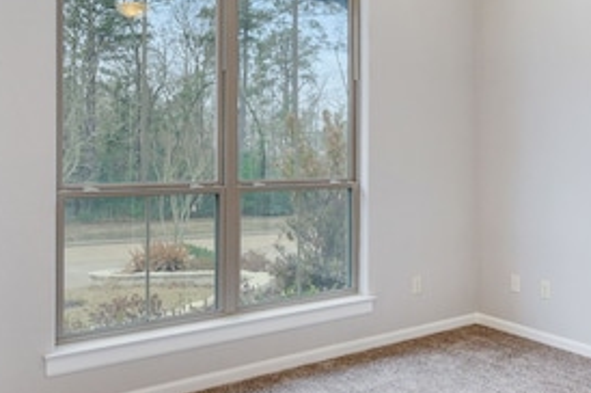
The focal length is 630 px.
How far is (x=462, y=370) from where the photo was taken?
11.6ft

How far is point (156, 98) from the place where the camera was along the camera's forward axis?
3.33 metres

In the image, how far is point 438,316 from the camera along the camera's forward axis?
4.31m

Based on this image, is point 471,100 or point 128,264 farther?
point 471,100

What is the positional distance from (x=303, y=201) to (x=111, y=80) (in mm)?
1312

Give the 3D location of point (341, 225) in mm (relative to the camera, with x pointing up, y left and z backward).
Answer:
(-178, -318, -4021)

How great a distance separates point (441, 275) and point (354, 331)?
2.58 ft

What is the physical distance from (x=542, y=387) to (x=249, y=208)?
1882mm

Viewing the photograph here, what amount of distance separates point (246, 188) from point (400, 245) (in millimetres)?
1128

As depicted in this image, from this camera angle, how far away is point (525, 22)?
3.97 metres

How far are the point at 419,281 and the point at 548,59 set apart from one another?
170 centimetres

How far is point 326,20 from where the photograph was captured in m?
3.88

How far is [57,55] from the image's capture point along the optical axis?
9.95 ft

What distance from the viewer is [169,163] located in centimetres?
340

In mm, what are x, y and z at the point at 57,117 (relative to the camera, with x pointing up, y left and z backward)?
(371, 1064, -3028)

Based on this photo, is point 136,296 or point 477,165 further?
point 477,165

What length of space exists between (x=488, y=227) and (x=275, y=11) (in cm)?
209

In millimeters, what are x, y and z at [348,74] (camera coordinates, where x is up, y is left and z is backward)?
(785, -354, -3948)

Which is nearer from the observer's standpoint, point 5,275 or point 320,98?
point 5,275

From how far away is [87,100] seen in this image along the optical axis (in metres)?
3.17

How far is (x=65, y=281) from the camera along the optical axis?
10.4ft
